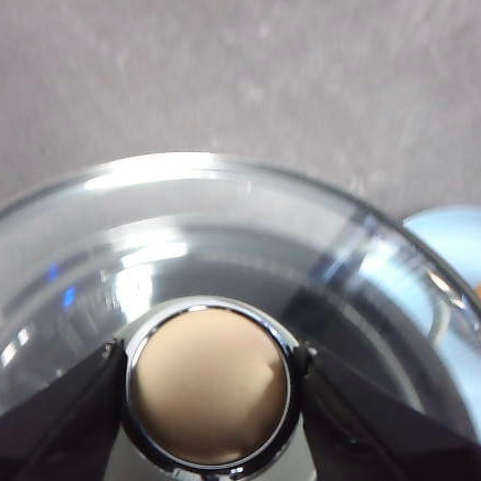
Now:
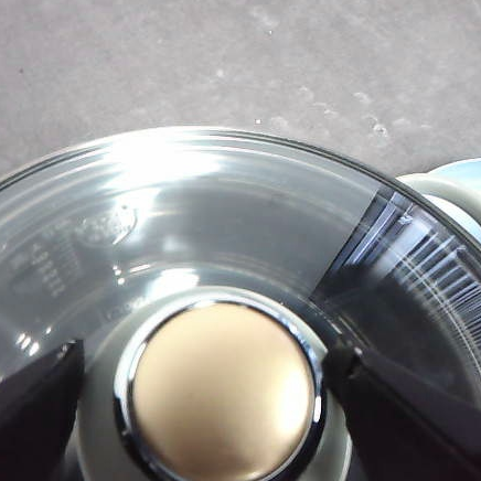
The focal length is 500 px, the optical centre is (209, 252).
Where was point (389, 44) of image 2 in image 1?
[363, 107]
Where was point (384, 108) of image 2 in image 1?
[360, 166]
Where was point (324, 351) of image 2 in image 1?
moved
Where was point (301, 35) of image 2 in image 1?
[284, 104]
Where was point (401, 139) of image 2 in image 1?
[375, 193]
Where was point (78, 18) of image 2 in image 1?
[90, 101]
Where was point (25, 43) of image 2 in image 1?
[45, 126]
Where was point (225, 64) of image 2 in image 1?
[219, 135]
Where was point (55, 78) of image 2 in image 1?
[73, 157]
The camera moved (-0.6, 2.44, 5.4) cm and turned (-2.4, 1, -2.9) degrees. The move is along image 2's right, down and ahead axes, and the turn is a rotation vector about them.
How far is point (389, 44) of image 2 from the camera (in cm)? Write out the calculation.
Match in image 1: (363, 107)
Lens distortion: small
Without the rotation = (363, 107) rotated by (2.4, -1, 2.9) degrees = (363, 93)
Shift in y = 93 - 44 = 49 px
Pixels from centre = 93 - 252 = -159 px
Depth = (focal length * move down - pixels from centre * move ahead) / shift = (500 * 2.44 - (-159) * 5.4) / 49 = (1220 - (-858.6)) / 49 = 2078.6 / 49 = 42.4 cm
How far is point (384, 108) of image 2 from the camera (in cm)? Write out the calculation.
Match in image 1: (360, 166)
Lens distortion: small
Without the rotation = (360, 166) rotated by (2.4, -1, 2.9) degrees = (356, 152)
Shift in y = 152 - 108 = 44 px
Pixels from centre = 152 - 252 = -100 px
Depth = (focal length * move down - pixels from centre * move ahead) / shift = (500 * 2.44 - (-100) * 5.4) / 44 = (1220 - (-540)) / 44 = 1760 / 44 = 40.0 cm
